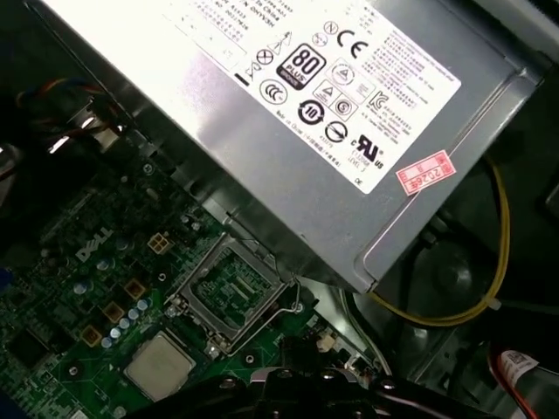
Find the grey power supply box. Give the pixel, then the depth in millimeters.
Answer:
(288, 114), 89 millimeters

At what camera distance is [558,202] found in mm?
93

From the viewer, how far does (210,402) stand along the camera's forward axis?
0.323 feet

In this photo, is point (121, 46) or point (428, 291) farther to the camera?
point (428, 291)

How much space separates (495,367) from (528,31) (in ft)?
0.52

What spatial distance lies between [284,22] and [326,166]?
4.1 centimetres

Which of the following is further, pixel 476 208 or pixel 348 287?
pixel 476 208

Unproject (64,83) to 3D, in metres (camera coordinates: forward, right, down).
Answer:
(0.153, -0.096, -0.059)

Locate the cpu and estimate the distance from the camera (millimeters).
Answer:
(159, 363), 207 millimeters

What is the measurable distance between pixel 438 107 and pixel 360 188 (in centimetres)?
3.2

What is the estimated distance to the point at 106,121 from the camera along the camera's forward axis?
0.20 meters

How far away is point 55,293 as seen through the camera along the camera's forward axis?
0.21 m

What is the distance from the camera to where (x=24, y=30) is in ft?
0.41

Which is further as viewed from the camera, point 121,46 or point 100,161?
point 100,161

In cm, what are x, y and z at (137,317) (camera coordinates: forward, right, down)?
(21.0, -8.6, 6.3)

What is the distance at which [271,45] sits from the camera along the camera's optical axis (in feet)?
0.30

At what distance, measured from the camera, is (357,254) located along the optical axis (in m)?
0.09

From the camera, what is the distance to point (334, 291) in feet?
0.76
